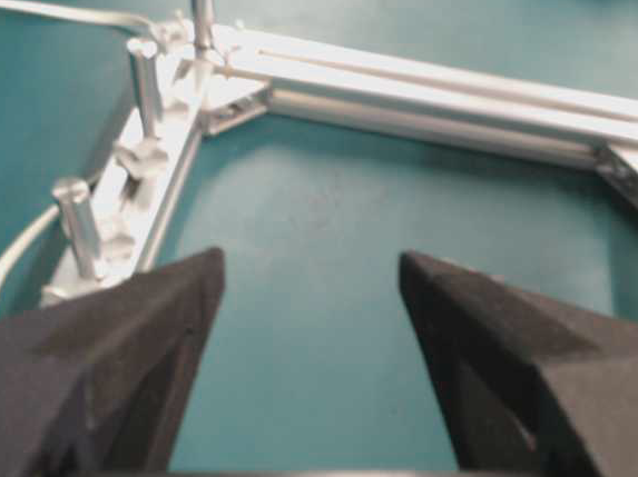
Query: How far away from the viewer does the spot at column 303, row 142 sit?
Result: 0.378 metres.
Query: Which of the spot at column 359, row 99 and the spot at column 150, row 445 is at the greater distance from the camera?
Result: The spot at column 359, row 99.
Query: At what distance from the camera does the spot at column 588, row 232 appear?
Result: 0.364 metres.
Query: Please tell me the depth of the spot at column 539, row 111 as seen from the camera.
Result: 0.370 metres.
Query: does the spot at column 488, row 443 sit further than 0.2 metres away from the lens
Yes or no?
Result: No.
Query: Could you tell me how far apart the spot at column 559, row 282 and the spot at column 150, row 445 really are?
Result: 0.261 metres.
Query: Let me check the distance from the spot at column 588, row 232 to the spot at column 539, row 111.
Result: 0.067 metres.
Query: What's the depth to the spot at column 559, row 282?
Result: 0.343 metres.
